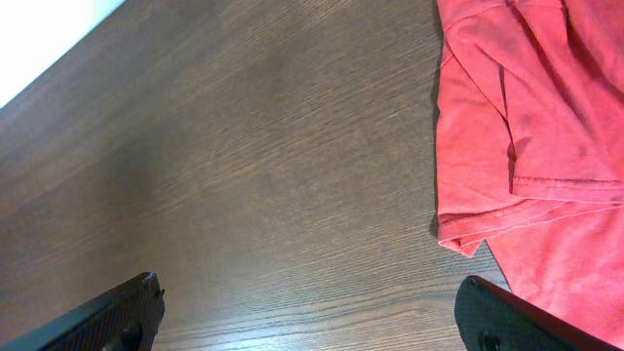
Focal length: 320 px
**Question:** In this image, how far are the gripper's fingertips from the fabric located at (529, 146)?
**Answer:** 8.5 in

